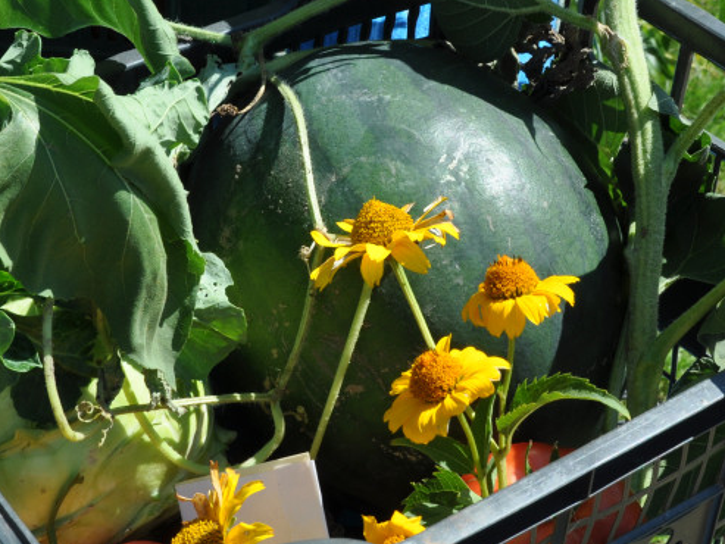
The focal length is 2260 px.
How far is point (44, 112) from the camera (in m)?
1.10
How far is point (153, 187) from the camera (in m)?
1.11
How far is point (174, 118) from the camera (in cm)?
119.7
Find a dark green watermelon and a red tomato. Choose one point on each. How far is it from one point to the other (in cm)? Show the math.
Dark green watermelon: pixel (399, 165), depth: about 121.3 cm
Red tomato: pixel (580, 519), depth: about 112.4 cm
Offset across the image: about 20.2 cm
Depth offset = 121.3 - 112.4 = 8.9 cm
Distance = sqrt(offset across the image^2 + depth offset^2) = sqrt(20.2^2 + 8.9^2) = 22.1 cm
